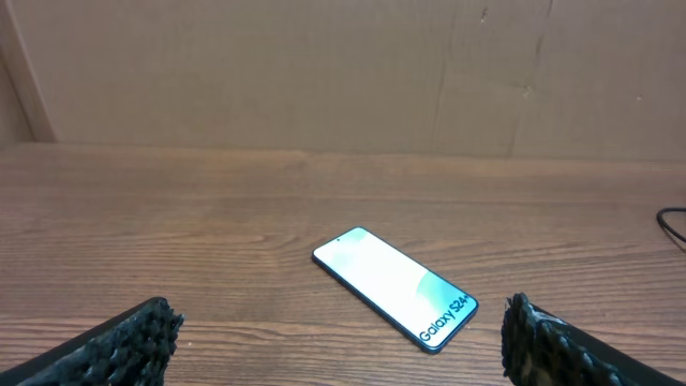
How far does the phone extend at its longest, in inches? Number only. 6.1
what depth is the phone at
[inches] Number only. 12.2
